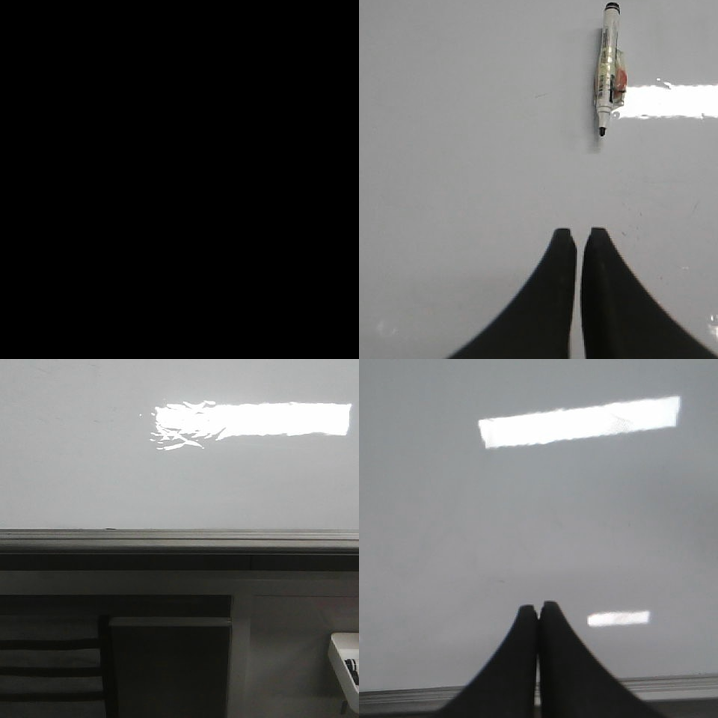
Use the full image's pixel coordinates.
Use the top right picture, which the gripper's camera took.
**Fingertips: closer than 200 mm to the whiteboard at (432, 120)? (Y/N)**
N

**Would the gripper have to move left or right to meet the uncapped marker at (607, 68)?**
right

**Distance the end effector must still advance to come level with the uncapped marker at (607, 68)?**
about 288 mm

